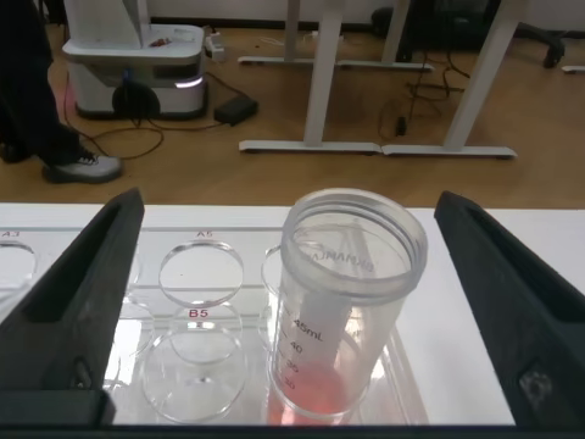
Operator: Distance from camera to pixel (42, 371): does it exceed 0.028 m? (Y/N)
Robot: Y
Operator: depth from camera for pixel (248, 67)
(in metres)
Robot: ~2.263 m
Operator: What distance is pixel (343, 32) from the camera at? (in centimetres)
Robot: ~292.7 cm
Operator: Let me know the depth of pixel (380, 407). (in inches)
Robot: ~6.8 in
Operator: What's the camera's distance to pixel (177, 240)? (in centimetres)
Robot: ~22.6 cm
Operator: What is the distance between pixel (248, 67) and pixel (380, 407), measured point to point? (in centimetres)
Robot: ~232.0 cm
